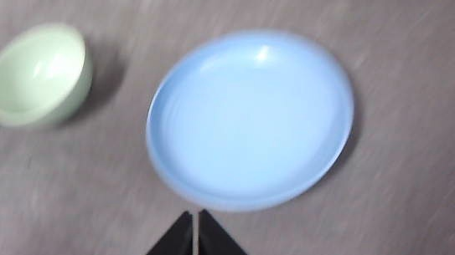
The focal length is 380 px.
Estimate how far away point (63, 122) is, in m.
0.468
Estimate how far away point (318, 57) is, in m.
0.378
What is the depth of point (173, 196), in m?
0.380
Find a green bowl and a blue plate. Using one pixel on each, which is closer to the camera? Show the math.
Green bowl: pixel (38, 79), depth: about 50.5 cm
Blue plate: pixel (249, 123), depth: about 39.1 cm
Comparison: 39.1 < 50.5
Closer: blue plate
